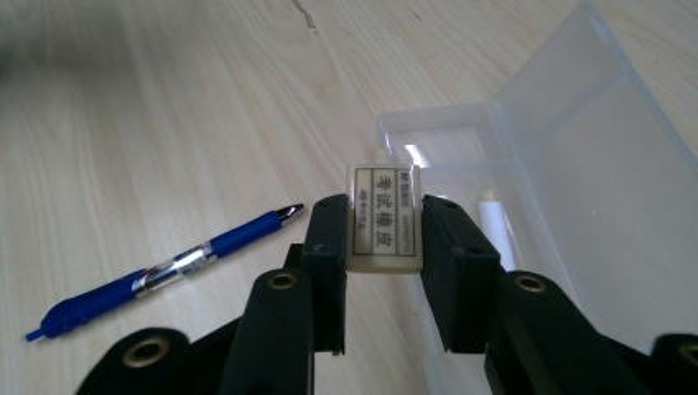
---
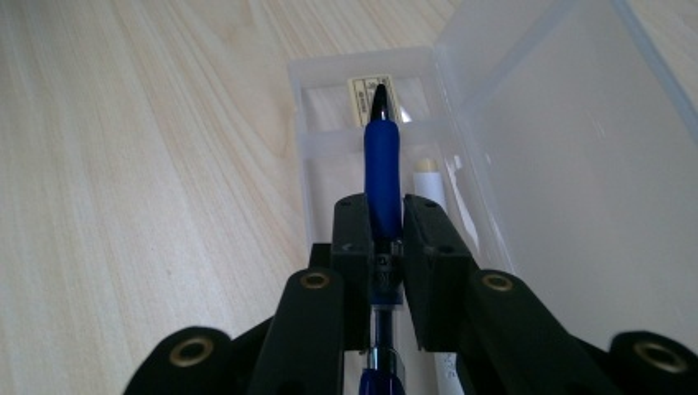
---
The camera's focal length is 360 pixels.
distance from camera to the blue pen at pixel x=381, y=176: 93 mm.
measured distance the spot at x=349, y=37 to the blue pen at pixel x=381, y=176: 140 mm.
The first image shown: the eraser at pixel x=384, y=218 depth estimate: 89 mm.
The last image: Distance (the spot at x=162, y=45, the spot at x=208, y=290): 141 mm.
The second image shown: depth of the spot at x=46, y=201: 162 mm.
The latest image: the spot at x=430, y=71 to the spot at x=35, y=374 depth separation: 52 mm.
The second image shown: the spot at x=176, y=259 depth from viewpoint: 153 mm.
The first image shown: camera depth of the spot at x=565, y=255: 180 mm.
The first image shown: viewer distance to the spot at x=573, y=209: 173 mm.
